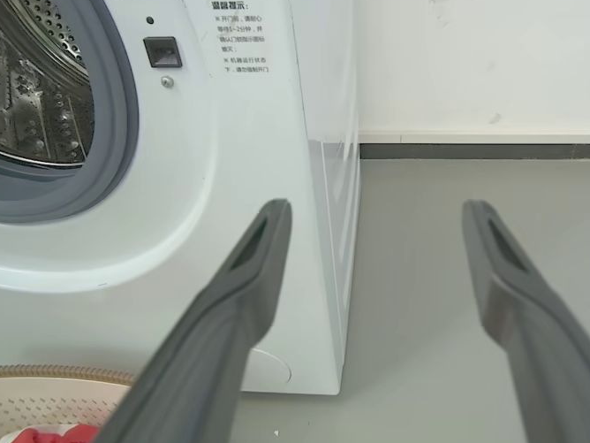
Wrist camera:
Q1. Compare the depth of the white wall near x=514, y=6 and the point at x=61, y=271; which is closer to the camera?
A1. Looks like the point at x=61, y=271.

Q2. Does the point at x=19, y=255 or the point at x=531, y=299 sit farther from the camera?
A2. That would be the point at x=19, y=255.

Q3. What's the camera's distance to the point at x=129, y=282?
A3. Approximately 48.3 centimetres.

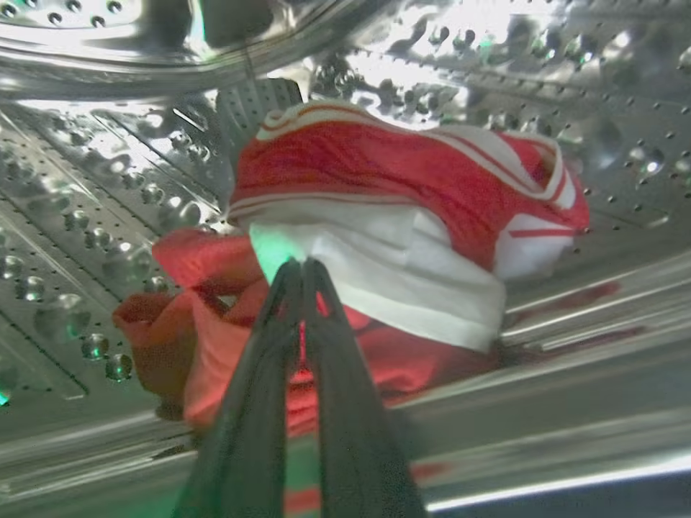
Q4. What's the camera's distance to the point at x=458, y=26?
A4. Approximately 26.9 centimetres.

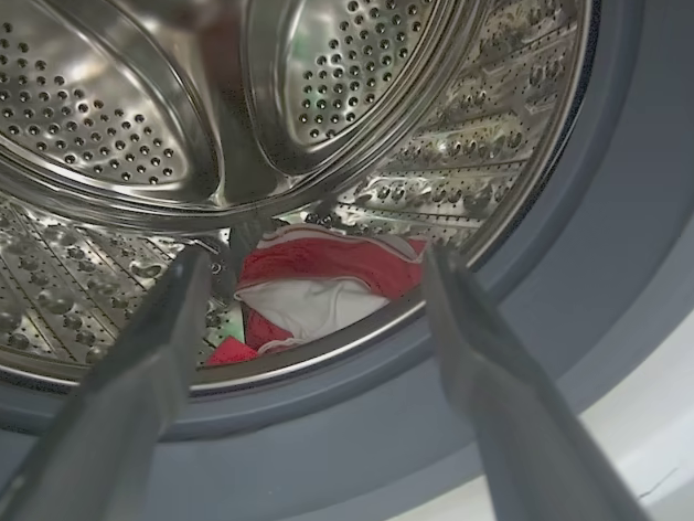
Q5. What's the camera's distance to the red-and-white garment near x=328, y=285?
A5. Approximately 42.2 centimetres.

